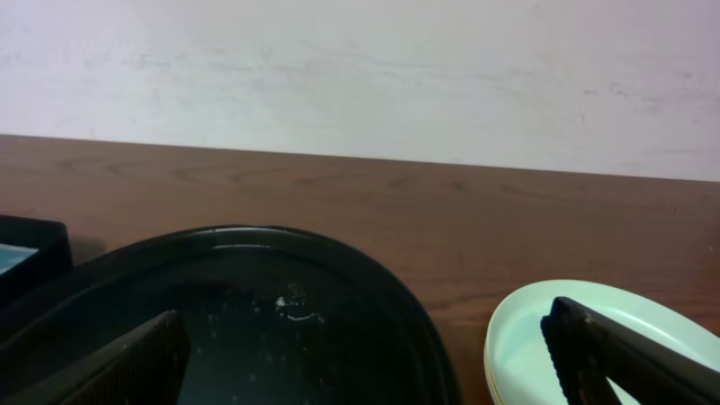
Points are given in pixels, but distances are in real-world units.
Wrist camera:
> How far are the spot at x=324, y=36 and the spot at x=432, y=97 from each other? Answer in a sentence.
My estimate is 0.186 m.
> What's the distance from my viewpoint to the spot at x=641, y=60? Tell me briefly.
About 0.533 m from the camera.
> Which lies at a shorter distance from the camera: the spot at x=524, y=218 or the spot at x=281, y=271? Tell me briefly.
Should be the spot at x=281, y=271.
